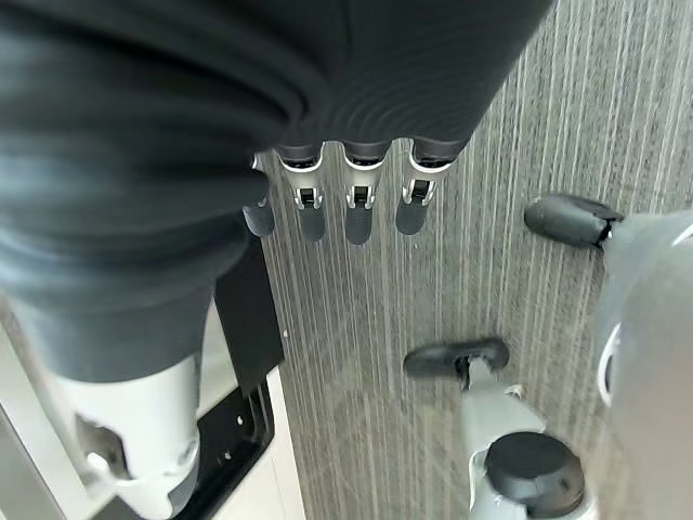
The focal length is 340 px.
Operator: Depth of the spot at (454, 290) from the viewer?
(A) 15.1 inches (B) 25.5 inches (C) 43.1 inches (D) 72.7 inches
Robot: (B) 25.5 inches
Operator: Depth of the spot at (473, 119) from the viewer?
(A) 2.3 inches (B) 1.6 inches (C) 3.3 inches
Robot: (C) 3.3 inches
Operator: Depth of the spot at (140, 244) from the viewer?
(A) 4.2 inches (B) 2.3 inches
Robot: (B) 2.3 inches
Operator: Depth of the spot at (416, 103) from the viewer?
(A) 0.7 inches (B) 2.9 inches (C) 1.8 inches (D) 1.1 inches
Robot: (B) 2.9 inches
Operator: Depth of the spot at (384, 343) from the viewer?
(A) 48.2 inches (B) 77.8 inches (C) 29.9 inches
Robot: (C) 29.9 inches
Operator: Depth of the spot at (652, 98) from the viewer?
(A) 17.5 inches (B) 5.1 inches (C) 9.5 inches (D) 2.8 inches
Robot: (A) 17.5 inches
